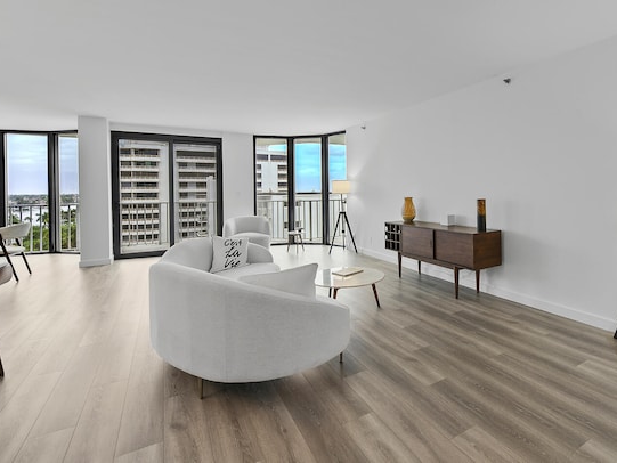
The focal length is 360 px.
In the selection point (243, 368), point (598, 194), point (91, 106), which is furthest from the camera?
point (91, 106)

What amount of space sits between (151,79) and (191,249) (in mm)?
2132

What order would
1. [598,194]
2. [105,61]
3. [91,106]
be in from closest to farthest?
1. [598,194]
2. [105,61]
3. [91,106]

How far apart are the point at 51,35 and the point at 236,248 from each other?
241cm

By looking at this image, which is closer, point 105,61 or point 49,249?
point 105,61

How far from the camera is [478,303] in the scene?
12.6 feet

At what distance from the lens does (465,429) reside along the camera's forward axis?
5.92 feet

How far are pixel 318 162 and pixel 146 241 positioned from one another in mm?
3946

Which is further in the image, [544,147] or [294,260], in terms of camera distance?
[294,260]

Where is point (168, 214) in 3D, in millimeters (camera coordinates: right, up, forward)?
(-2776, 332, 7326)

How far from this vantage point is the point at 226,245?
3872 mm

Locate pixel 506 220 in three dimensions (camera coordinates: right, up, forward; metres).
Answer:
(2.27, 0.12, 3.97)

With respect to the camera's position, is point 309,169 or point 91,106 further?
point 309,169

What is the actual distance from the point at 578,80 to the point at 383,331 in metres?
2.92

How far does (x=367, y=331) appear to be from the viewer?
315 centimetres

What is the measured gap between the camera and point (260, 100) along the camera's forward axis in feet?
16.7

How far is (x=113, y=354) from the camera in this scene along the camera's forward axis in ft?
9.34

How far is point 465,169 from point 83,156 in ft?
19.9

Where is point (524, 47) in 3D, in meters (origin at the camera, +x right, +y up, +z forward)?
(1.98, 1.69, 3.18)

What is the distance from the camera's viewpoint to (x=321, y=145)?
315 inches

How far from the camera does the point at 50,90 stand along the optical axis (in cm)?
474

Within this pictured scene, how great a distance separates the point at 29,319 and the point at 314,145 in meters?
5.95

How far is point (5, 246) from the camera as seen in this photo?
534 centimetres
